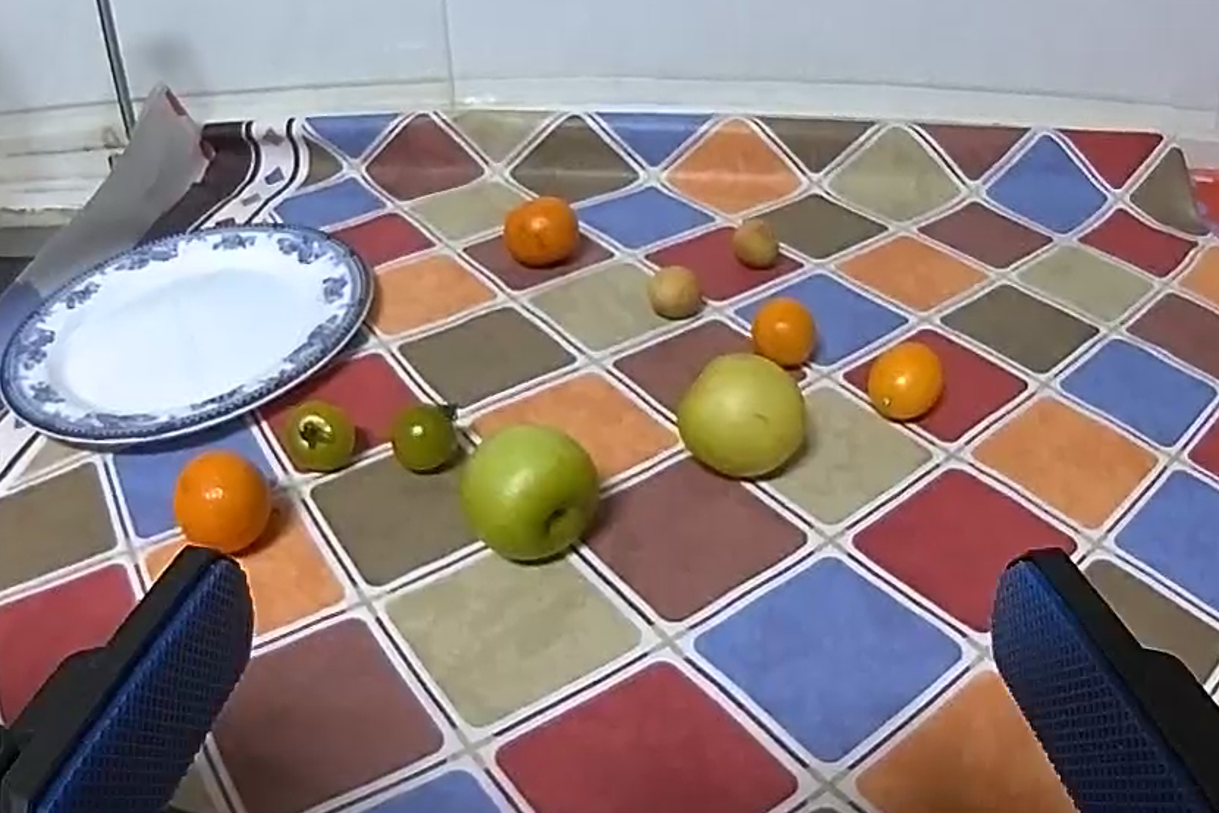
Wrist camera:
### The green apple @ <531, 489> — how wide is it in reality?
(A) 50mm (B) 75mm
A

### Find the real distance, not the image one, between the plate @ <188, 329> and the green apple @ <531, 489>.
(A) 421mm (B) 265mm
B

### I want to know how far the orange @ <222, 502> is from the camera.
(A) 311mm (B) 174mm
A

